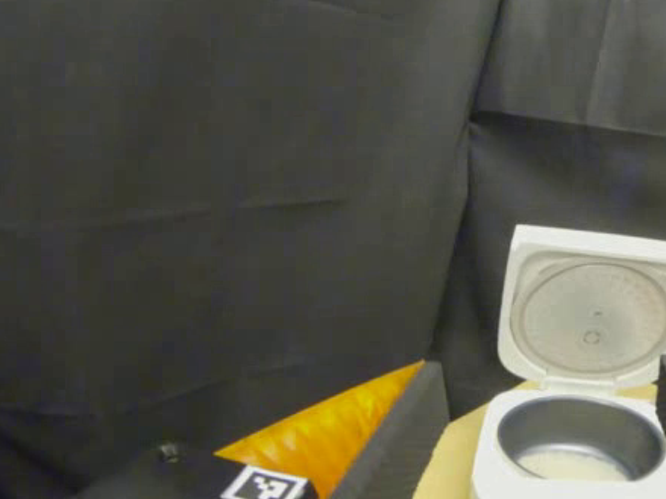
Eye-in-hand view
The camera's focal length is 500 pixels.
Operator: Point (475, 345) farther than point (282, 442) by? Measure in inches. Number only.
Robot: 44.2
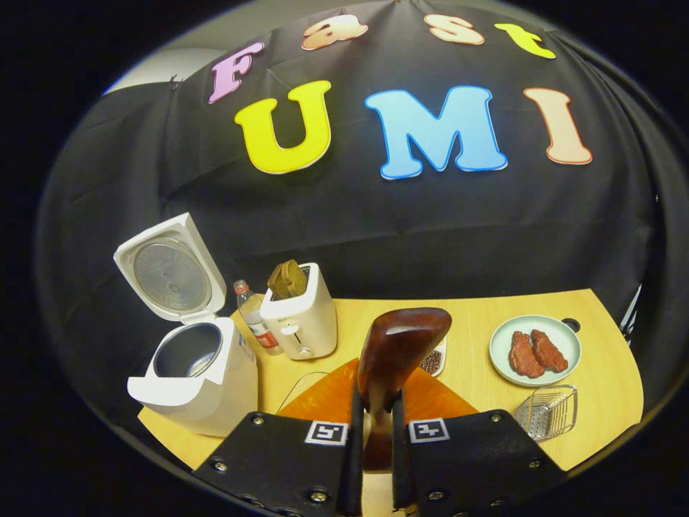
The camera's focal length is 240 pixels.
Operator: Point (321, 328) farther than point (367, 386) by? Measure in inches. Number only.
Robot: 14.3
